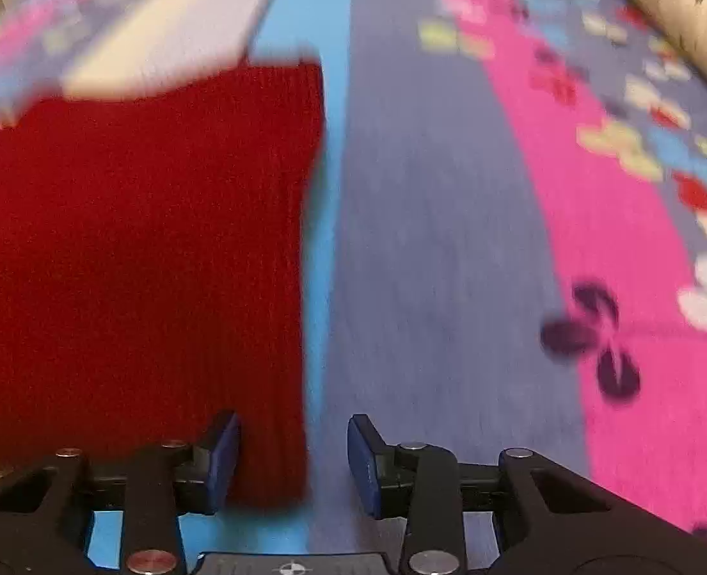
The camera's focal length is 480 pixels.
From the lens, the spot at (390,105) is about 33.8 cm away.
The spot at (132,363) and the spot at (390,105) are 26.3 cm apart.
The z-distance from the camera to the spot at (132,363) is 16.4 cm.
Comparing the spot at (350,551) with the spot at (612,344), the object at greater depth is the spot at (612,344).
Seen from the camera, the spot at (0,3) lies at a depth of 138.9 cm.
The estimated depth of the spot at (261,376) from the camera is 16.6 cm.
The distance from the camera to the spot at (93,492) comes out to 7.4 cm.
